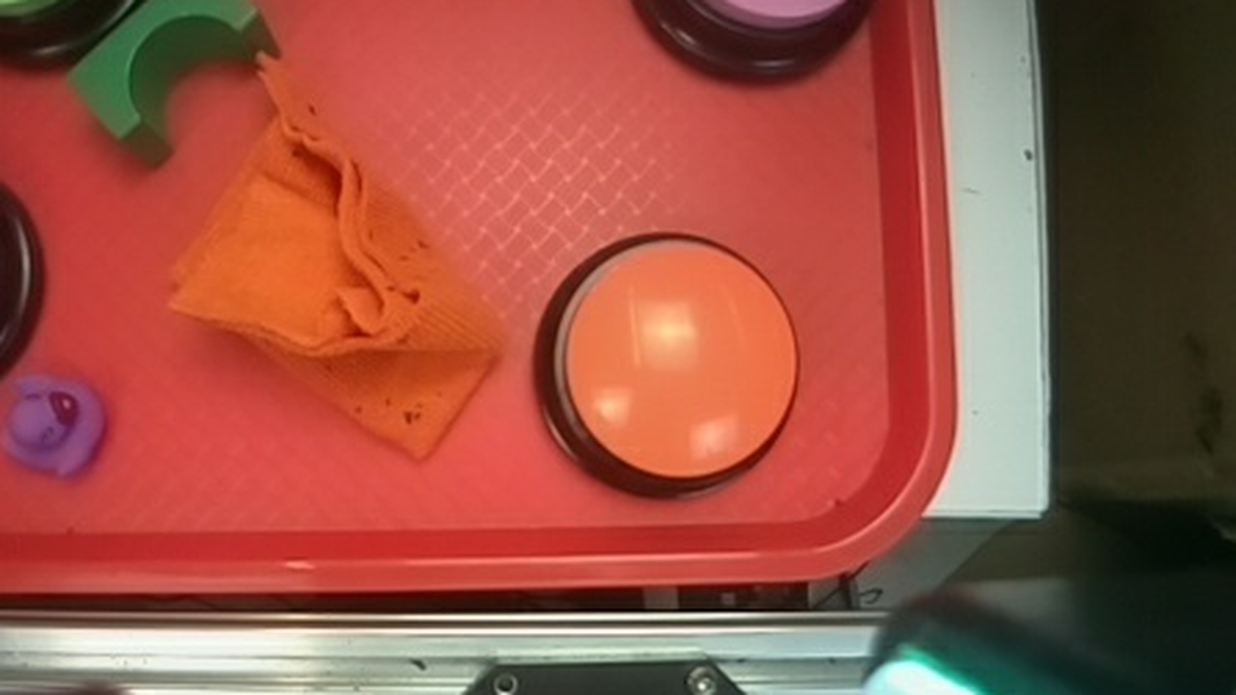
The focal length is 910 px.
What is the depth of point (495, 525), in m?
0.292
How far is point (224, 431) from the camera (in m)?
0.288
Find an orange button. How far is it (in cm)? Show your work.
Position in the image: (674, 335)
Endpoints: (558, 365), (795, 365)
Span in pixels = 795 − 558 = 237 px
Physical span ≈ 7.0 cm
Depth = focal length × physical span / span in pixels = 910 × 7.0 / 237 = 26.9 cm
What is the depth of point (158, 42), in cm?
26.8
